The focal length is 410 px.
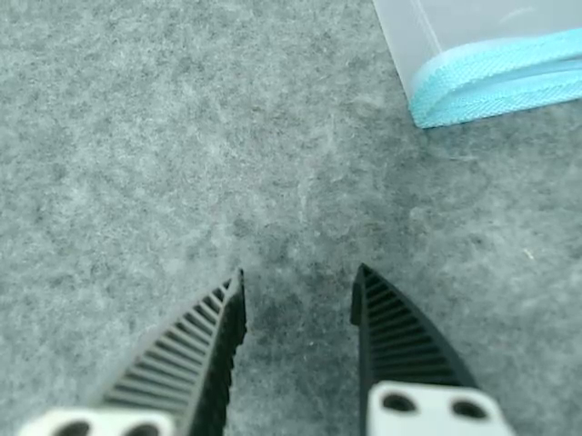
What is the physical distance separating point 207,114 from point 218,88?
0.013 m

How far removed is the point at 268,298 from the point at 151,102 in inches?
3.81

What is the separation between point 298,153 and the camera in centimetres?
16.6

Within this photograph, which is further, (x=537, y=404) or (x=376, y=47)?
(x=376, y=47)

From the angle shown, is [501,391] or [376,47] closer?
[501,391]

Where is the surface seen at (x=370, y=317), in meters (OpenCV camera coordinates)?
(0.021, 0.026, 0.107)

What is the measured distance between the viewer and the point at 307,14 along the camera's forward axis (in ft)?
0.605

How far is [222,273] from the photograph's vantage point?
0.154 meters

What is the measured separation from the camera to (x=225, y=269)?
0.155 m

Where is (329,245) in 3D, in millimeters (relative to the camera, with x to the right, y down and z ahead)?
(15, 11, 155)

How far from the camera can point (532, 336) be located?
14.2 cm

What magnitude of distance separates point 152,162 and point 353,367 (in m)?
0.111

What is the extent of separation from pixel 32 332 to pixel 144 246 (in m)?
0.050

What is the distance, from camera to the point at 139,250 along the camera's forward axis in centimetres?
15.8

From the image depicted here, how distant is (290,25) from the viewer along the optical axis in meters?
0.183

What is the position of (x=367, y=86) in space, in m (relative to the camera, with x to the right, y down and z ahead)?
(0.033, -0.055, 0.173)

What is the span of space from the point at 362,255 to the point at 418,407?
0.269ft

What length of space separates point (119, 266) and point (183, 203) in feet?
0.110

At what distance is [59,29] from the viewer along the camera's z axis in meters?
0.190

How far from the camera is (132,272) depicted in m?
0.156
